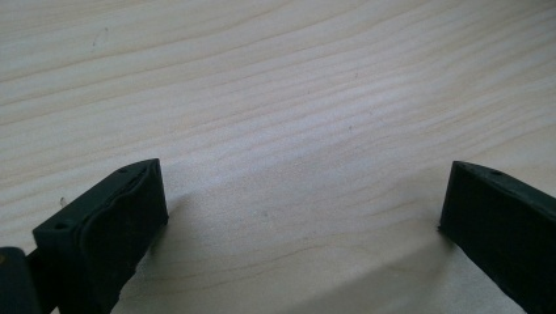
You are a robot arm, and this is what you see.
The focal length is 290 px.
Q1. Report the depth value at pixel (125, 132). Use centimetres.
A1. 11.2

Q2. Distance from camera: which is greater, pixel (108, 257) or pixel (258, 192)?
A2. pixel (258, 192)

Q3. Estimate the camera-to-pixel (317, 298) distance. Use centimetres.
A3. 8.6

